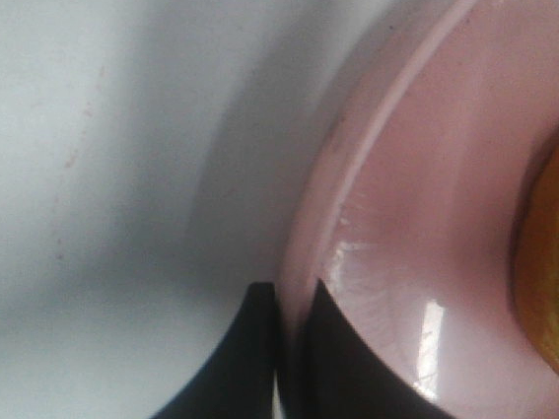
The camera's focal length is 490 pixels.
> does the pink plate near (x=453, y=168) exceed 24 centimeters in distance from the camera
Yes or no?
No
> Now determine: the spot at (x=187, y=286) or the spot at (x=5, y=93), which is farther from the camera?
The spot at (x=187, y=286)
> Measure how far the spot at (x=5, y=93) and the pink plate near (x=453, y=168) are from each other.
Roughly 10.5 centimeters
> between the spot at (x=507, y=407) and the spot at (x=131, y=5) which is further from camera
The spot at (x=507, y=407)
> Range to the spot at (x=92, y=207)?
Roughly 10.9 centimeters
> Say the depth of the spot at (x=23, y=347).
Roughly 11.4 centimeters
> I'm checking: the spot at (x=185, y=38) further than 6 centimeters from the camera? Yes or no?
Yes
> Work out how far the spot at (x=23, y=347) is from the spot at (x=507, y=407).
Roughly 13.5 centimeters
